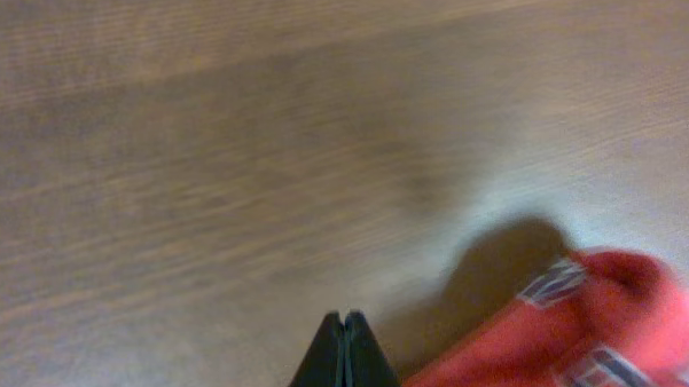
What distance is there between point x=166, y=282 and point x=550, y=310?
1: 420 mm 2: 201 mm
2: 201 mm

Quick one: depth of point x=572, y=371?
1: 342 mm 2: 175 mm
2: 175 mm

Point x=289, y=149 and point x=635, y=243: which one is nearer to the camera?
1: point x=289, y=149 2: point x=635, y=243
1: point x=289, y=149

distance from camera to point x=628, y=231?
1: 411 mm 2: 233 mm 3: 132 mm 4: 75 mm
2: 233 mm

